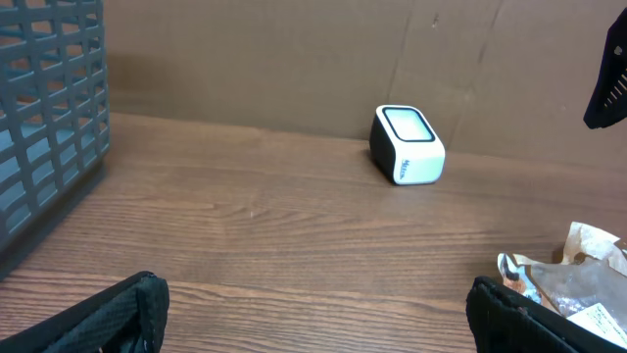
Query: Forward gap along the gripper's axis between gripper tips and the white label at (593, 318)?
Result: 11.5 centimetres
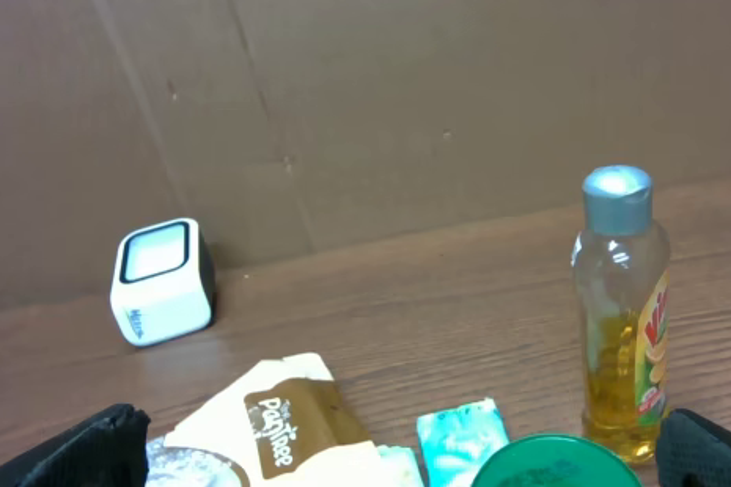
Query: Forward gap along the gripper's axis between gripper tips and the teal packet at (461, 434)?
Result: 15.1 centimetres
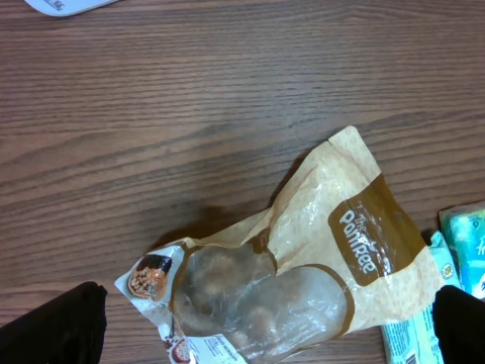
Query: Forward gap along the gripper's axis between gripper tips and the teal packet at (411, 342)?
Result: 11.9 centimetres
